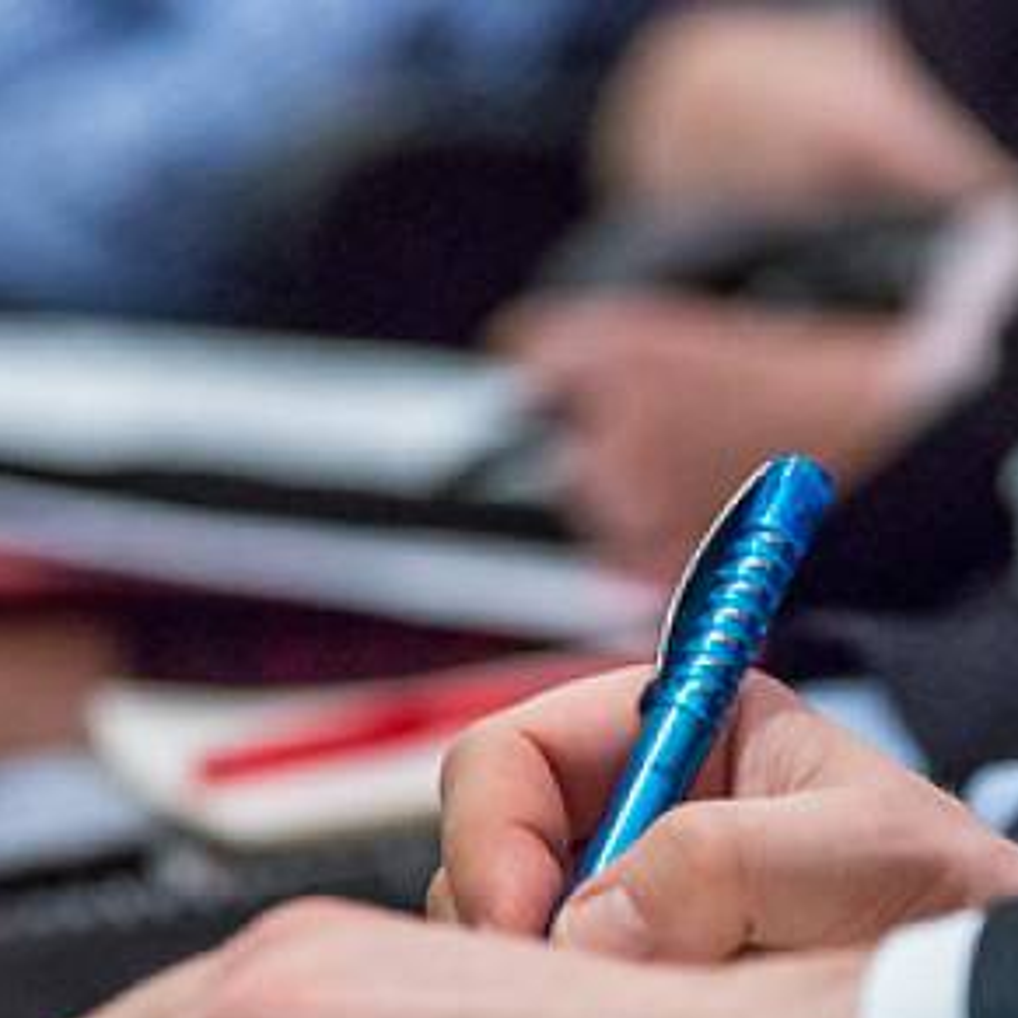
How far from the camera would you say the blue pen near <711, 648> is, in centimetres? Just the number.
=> 86.9
